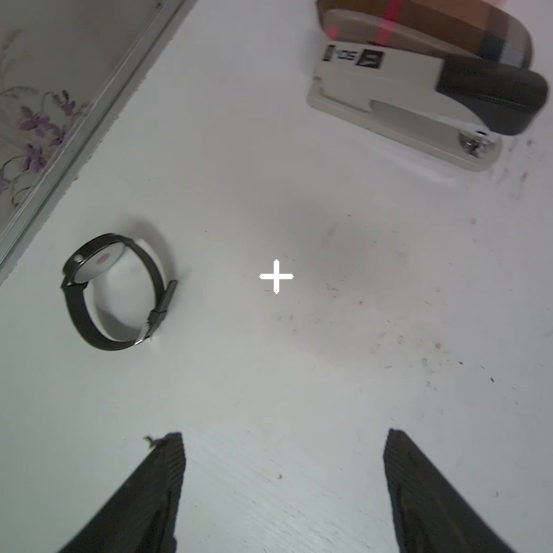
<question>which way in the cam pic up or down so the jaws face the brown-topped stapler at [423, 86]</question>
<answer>Up.</answer>
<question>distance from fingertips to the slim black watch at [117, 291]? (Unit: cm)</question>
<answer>18.2 cm.</answer>
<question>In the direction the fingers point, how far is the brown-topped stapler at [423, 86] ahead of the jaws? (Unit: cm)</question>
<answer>16.5 cm.</answer>
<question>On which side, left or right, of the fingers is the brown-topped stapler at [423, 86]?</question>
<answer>Right.</answer>
